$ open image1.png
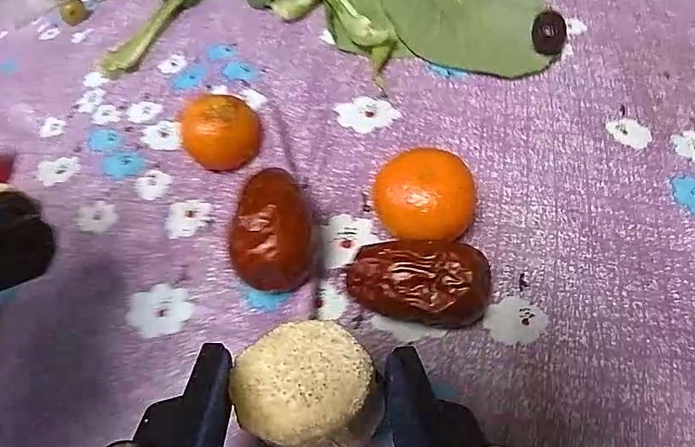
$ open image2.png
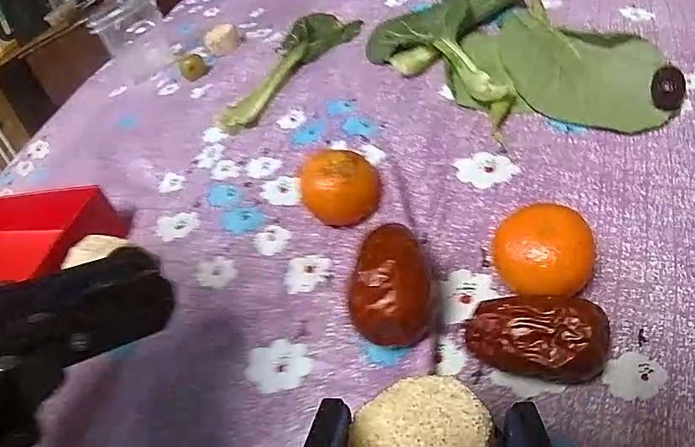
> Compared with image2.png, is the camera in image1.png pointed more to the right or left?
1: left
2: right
2
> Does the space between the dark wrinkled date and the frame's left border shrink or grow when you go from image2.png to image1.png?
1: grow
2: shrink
2
